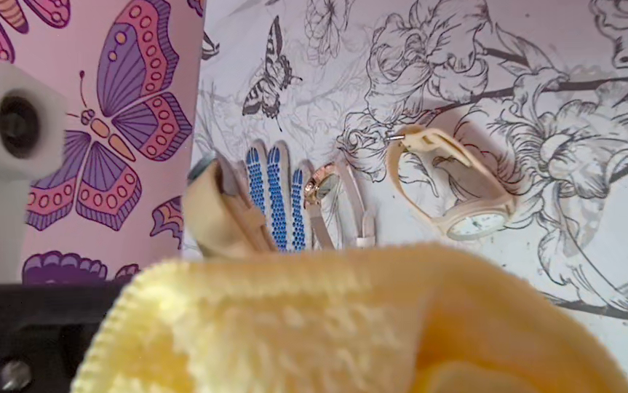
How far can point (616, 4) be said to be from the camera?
0.208m

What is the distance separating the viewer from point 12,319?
12.4cm

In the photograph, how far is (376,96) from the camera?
32.1 centimetres

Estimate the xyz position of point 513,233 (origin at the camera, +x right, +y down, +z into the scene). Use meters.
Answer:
(0.101, 0.017, 0.249)

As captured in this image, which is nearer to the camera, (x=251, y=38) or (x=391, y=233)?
(x=391, y=233)

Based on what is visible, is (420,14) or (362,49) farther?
(362,49)

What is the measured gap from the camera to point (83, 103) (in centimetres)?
53.9

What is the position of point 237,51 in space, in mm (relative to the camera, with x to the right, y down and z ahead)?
(-72, -128, 458)

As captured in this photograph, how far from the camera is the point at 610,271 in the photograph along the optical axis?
214 mm

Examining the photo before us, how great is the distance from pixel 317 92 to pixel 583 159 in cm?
19.8

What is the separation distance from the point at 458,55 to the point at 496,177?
67 mm

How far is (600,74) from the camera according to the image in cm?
21.4

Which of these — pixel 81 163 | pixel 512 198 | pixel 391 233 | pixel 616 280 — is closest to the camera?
pixel 616 280

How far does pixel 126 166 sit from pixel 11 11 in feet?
0.622

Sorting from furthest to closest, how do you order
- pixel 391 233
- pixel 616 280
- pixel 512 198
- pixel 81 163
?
pixel 81 163, pixel 391 233, pixel 512 198, pixel 616 280

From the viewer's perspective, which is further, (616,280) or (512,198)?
(512,198)

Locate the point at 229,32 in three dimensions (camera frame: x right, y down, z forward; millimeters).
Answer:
(-81, -149, 469)

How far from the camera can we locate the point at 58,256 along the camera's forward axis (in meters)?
0.566

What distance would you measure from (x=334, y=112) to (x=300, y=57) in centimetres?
5.9

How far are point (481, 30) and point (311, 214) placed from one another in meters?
0.169

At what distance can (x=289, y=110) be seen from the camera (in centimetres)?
39.7

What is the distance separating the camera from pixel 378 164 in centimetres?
32.0

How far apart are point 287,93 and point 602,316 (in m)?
0.266
